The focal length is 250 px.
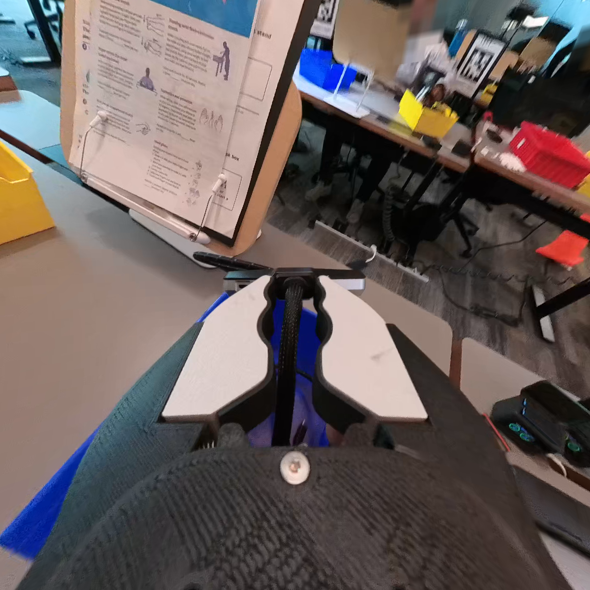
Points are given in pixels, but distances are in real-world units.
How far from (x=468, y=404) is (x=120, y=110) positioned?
479 millimetres

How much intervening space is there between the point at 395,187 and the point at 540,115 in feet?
3.295

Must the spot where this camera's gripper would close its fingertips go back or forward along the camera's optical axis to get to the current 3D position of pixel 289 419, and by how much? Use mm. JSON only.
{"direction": "back", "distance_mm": 40}

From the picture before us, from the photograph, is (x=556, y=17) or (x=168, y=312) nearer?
(x=168, y=312)

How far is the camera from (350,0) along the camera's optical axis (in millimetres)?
1036

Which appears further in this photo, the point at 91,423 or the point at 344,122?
the point at 344,122

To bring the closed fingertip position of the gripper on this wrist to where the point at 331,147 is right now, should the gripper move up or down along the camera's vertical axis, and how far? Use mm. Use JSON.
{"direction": "up", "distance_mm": 1030}

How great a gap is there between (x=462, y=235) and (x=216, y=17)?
228.6cm

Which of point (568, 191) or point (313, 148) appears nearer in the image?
point (568, 191)

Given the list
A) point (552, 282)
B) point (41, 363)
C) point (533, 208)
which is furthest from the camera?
point (552, 282)

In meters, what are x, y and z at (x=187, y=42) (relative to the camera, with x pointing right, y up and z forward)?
(-0.125, 0.294, 0.289)

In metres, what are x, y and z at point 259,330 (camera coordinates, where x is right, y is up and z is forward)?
(-0.013, -0.013, 0.091)

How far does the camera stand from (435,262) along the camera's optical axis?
1.908 meters

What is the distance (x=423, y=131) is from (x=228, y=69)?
1424 millimetres

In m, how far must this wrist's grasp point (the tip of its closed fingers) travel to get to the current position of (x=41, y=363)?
0.363

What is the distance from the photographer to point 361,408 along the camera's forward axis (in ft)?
0.214

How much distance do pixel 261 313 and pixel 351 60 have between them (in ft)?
5.305

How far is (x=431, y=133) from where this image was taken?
1336mm

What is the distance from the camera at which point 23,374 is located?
0.966 ft

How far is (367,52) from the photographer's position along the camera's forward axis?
3.743ft

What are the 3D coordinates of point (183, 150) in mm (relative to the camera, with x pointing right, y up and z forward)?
(-148, 193, 330)

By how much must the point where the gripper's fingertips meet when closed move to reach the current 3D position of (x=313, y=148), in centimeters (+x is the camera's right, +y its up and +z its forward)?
(18.8, 147.1, 236.0)

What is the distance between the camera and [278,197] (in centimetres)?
189.9

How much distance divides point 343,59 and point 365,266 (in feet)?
3.575

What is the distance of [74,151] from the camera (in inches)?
14.43

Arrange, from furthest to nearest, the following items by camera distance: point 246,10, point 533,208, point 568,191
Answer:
point 533,208
point 568,191
point 246,10

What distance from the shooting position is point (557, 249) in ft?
7.592
